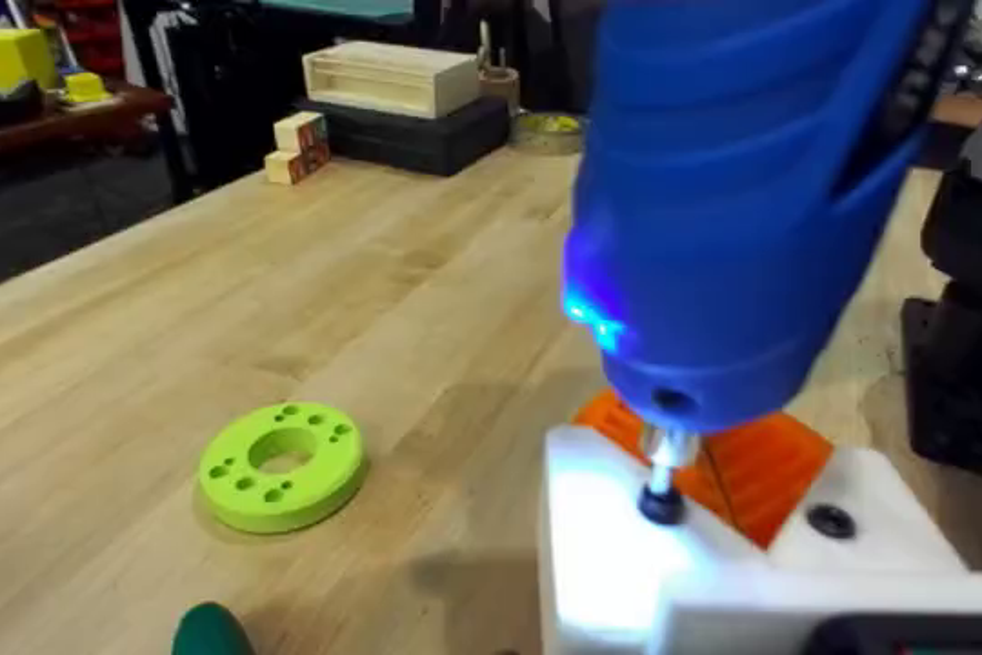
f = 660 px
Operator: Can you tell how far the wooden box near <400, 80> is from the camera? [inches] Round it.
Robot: 30 in
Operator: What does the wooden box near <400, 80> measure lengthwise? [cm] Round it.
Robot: 22 cm
